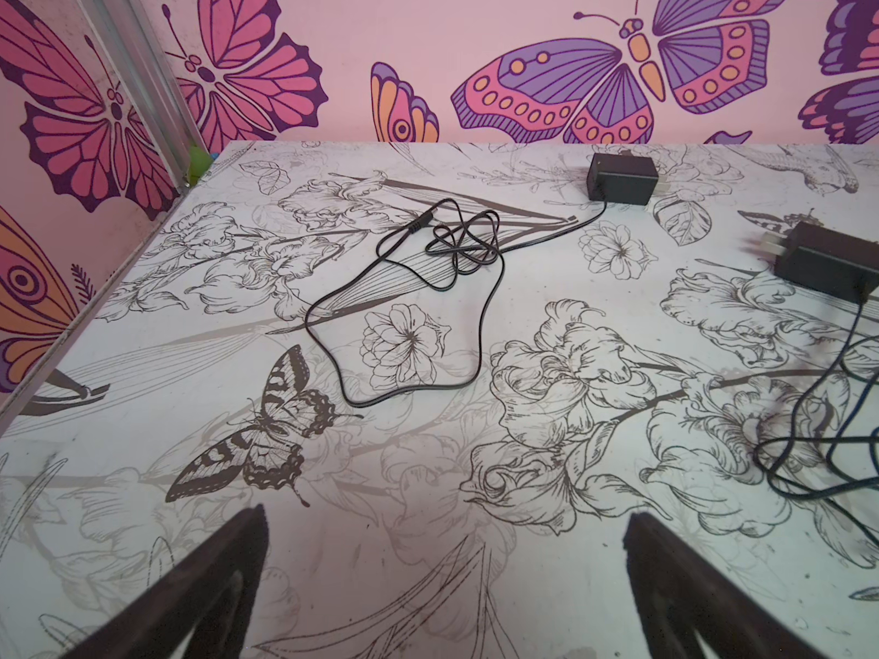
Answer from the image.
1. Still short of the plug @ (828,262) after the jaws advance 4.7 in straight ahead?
yes
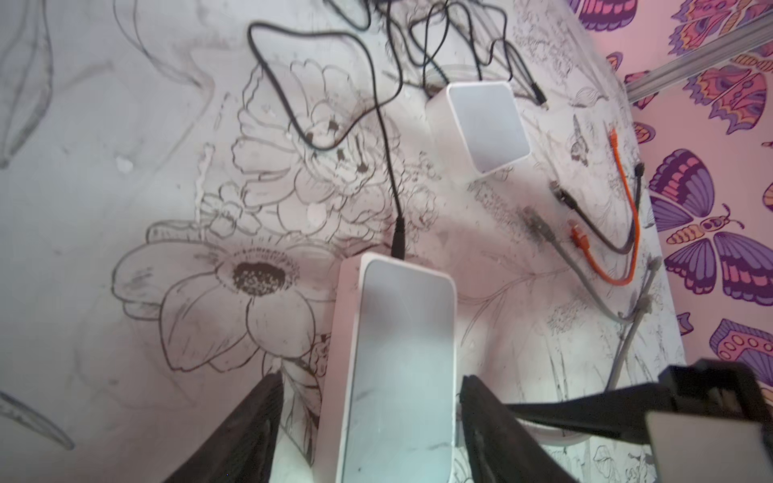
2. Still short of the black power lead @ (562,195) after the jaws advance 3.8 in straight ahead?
yes
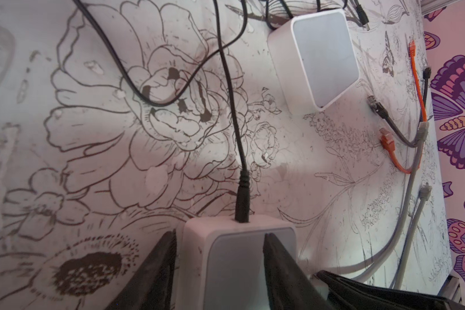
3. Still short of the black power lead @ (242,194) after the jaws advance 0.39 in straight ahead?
yes
